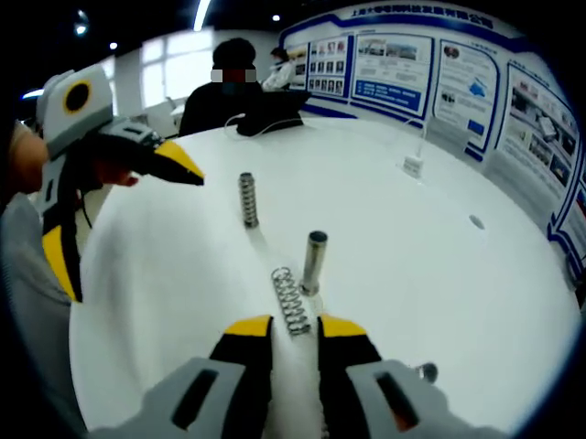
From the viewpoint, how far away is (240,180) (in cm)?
16.1

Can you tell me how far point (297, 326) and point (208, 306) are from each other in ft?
0.22

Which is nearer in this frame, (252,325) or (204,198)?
(252,325)

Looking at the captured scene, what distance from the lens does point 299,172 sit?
296 millimetres

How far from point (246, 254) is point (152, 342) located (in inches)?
4.53

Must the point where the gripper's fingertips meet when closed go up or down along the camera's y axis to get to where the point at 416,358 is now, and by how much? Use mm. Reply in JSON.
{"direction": "down", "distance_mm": 35}

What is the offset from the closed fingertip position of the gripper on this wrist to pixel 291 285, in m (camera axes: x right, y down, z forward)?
(-0.007, -0.016, 0.019)

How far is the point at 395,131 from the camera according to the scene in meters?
0.72

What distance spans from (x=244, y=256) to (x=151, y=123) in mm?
4902

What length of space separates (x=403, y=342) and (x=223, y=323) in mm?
132

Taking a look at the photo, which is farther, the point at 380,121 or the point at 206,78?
the point at 206,78

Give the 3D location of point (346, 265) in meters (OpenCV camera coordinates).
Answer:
(0.044, 0.035, 0.164)

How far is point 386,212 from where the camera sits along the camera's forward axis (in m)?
0.23

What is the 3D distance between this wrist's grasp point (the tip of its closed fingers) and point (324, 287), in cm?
3.1

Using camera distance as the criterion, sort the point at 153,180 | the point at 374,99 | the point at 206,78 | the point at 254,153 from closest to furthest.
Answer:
the point at 153,180, the point at 254,153, the point at 374,99, the point at 206,78

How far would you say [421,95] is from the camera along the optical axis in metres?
1.37

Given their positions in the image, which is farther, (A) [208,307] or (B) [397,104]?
(B) [397,104]

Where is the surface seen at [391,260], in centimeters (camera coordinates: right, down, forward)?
(9.2, 3.3, 16.9)

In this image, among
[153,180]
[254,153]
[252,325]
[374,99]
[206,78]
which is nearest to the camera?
[252,325]

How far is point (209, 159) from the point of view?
1.105ft

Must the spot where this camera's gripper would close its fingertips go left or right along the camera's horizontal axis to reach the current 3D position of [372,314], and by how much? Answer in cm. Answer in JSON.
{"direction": "right", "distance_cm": 5.4}

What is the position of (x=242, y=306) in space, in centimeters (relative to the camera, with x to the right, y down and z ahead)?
(-4.0, 6.0, 13.0)

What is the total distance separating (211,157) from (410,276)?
1.252 ft

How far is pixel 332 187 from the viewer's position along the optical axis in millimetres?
263

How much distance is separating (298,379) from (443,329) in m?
0.12

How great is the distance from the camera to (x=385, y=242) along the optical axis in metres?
0.19

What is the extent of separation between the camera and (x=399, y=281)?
15.0cm
